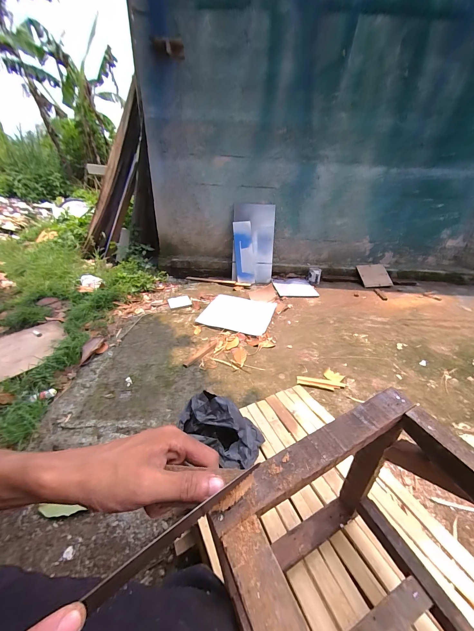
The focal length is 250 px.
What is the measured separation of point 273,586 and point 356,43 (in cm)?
260.0

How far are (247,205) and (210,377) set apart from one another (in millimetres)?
1509

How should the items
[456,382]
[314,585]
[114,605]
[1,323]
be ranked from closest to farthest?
[114,605] → [314,585] → [456,382] → [1,323]

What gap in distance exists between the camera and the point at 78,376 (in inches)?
46.63

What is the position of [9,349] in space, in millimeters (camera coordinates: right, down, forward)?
(-1222, 180, 1365)

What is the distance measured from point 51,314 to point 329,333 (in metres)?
1.794

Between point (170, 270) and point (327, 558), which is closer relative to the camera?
point (327, 558)

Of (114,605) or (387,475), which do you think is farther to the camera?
(387,475)

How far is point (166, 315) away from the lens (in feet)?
5.515

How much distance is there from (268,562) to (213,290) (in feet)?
6.207

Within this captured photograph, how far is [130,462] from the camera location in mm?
188

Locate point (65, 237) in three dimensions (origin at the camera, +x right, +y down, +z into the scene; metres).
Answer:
(-1.605, -0.728, 2.383)

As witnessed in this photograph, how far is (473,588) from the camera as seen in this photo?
0.372 meters

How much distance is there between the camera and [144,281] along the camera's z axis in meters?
1.960

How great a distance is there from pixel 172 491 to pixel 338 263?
240.7 centimetres

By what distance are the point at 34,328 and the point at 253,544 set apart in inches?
71.42

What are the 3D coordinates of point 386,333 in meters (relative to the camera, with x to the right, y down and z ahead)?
(0.922, 0.110, 1.573)

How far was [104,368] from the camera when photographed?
4.044 feet

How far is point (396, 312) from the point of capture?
1801 mm

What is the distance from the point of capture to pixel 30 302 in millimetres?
1712

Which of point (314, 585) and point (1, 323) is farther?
point (1, 323)

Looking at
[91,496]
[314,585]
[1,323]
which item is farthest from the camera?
[1,323]

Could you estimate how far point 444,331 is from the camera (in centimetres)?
162.7
